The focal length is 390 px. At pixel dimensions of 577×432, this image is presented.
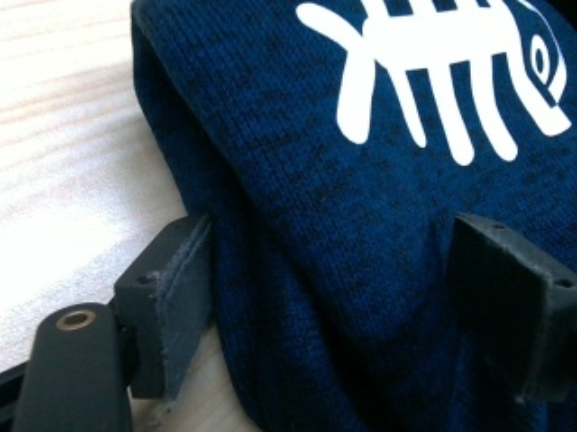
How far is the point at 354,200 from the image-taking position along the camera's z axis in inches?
3.12

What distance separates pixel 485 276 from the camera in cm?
7.7

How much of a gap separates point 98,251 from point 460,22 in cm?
12.8

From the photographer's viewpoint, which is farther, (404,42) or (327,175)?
(404,42)

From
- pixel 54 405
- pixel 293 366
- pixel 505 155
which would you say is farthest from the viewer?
pixel 505 155

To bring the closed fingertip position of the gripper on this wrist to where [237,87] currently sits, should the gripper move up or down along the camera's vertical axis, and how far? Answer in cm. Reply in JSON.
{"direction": "up", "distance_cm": 3.4}

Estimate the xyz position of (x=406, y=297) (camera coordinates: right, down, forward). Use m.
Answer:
(0.024, 0.017, 0.080)

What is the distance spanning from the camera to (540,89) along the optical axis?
0.453 feet

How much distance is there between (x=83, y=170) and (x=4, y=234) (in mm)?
25

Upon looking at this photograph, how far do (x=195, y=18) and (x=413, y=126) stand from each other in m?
0.062

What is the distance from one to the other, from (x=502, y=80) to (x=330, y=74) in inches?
2.98

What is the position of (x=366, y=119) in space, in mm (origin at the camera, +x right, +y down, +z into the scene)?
(18, -23, 91)

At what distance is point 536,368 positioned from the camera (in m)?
0.064

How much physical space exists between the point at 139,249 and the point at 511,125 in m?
0.123

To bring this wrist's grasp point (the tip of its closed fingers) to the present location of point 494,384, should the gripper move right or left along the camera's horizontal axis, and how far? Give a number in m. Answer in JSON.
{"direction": "right", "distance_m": 0.030}

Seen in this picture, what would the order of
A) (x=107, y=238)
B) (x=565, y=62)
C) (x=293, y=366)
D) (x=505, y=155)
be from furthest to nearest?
1. (x=565, y=62)
2. (x=505, y=155)
3. (x=107, y=238)
4. (x=293, y=366)

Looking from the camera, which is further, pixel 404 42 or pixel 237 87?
pixel 404 42

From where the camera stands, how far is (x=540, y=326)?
0.062m

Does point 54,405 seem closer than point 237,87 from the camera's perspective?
Yes

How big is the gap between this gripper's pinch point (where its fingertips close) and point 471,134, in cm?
5.6

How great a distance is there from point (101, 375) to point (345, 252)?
0.148ft

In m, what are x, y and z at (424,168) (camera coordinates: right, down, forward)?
(0.036, -0.013, 0.104)

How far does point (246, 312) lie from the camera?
0.273 ft

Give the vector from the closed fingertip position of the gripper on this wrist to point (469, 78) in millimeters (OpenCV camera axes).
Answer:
(46, -52, 10)

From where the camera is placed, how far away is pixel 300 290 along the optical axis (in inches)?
3.08

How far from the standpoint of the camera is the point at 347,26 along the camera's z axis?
0.100 m

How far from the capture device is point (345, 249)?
0.076 metres
